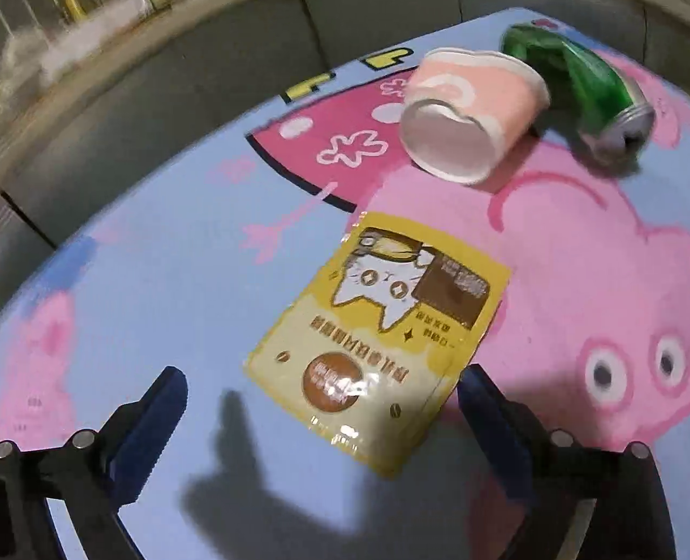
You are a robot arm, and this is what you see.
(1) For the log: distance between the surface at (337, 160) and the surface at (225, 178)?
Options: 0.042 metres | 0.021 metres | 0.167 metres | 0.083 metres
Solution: 0.083 metres
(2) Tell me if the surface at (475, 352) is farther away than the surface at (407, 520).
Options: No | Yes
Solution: Yes
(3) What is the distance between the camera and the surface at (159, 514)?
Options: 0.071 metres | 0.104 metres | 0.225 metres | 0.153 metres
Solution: 0.104 metres
